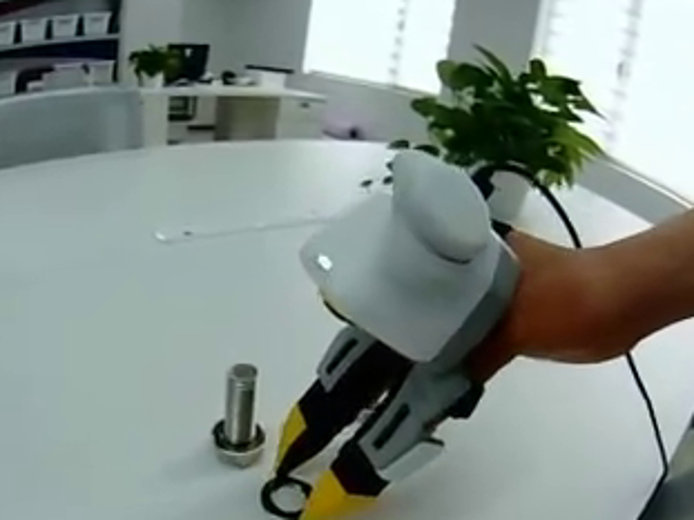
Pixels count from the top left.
| lens-to-point at 83,405 distance | 0.295 meters. |
| the point at 32,148 camera distance | 0.903 meters. |
| far object the point at 558,512 vs the point at 242,329 | The point at 242,329. |
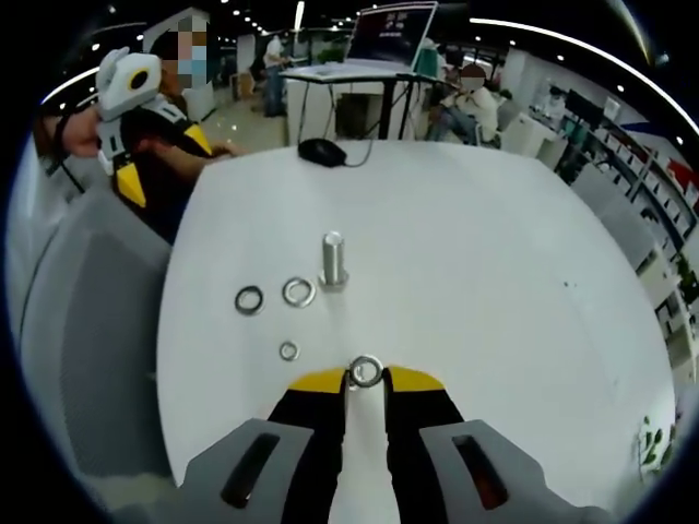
| lens-to-point at 217,179 distance | 0.374 meters. |
| the point at 322,175 camera distance | 0.387 meters. |
| far object the point at 186,378 vs the point at 336,164 | The point at 336,164. |
